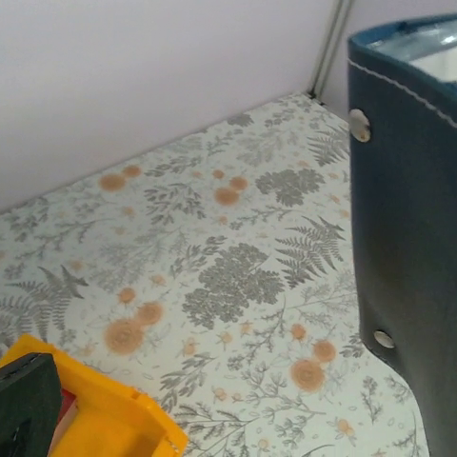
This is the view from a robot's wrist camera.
hmm, the orange tray at x=123, y=427... left of my hand or right?
left
In the end effector frame, what up/down move lines me up with the orange tray at x=123, y=427 in inches?
down 11
How far ahead along the tool axis is the orange tray at x=123, y=427 from the TCP in inches?
8
